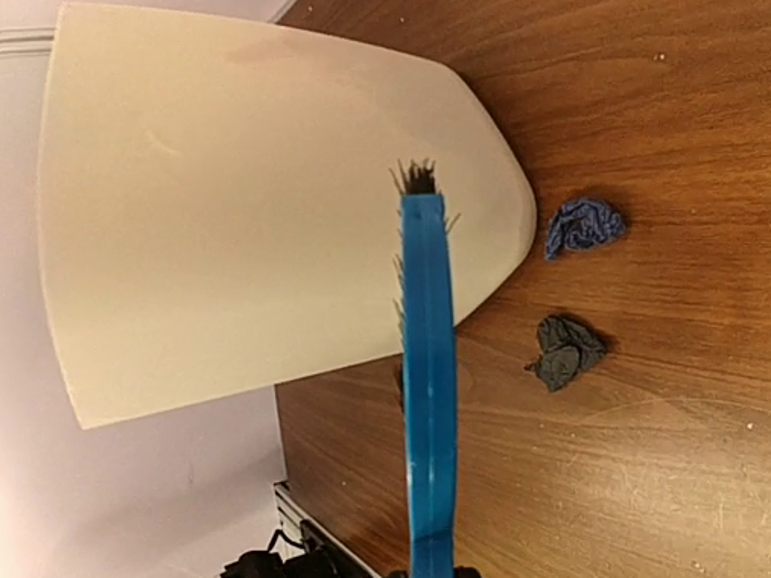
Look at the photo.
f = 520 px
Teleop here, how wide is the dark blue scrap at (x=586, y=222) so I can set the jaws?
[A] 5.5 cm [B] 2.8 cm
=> B
